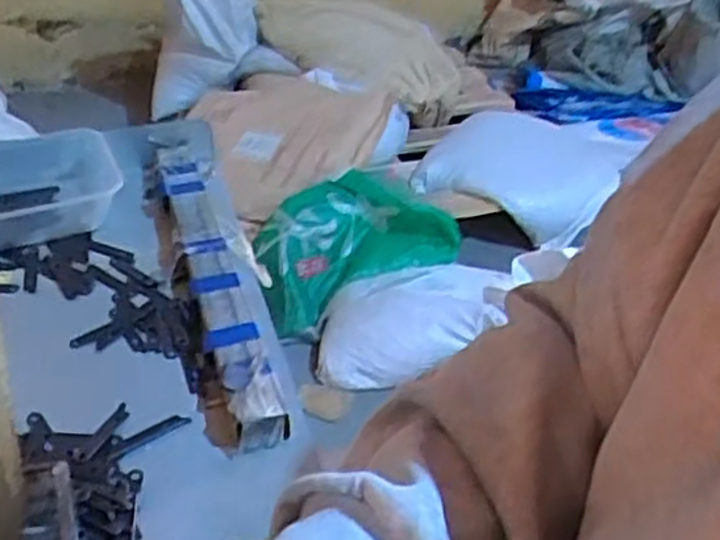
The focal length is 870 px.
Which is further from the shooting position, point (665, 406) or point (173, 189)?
point (173, 189)

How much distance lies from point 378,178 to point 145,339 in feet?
4.952

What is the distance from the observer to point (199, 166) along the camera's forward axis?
70.7 centimetres

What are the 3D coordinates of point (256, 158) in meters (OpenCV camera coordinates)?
(-0.249, -0.266, 2.070)

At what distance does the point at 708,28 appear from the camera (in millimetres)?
2542

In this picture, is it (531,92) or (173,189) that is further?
(531,92)

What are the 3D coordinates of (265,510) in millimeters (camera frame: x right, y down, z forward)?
(-48, 121, 438)

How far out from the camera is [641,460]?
0.313m

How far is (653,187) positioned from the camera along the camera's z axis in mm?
321

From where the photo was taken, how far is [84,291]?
1.912ft

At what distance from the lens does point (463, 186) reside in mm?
2108

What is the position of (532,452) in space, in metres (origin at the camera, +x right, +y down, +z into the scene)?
(0.073, 0.078, 0.372)

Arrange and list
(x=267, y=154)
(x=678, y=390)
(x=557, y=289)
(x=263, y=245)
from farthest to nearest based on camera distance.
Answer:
(x=267, y=154) → (x=263, y=245) → (x=557, y=289) → (x=678, y=390)

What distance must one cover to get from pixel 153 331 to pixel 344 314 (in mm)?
1241

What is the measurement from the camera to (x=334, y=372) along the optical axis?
170.5 centimetres

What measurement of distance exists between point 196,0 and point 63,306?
1.944 meters

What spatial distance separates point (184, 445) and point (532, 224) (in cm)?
172.2

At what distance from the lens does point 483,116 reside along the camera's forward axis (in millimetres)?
2368

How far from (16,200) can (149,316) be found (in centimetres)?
20.0

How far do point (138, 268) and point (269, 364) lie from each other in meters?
0.163

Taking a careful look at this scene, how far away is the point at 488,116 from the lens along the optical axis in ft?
7.781

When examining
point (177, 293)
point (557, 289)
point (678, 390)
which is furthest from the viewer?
point (177, 293)

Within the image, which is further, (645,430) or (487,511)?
(487,511)
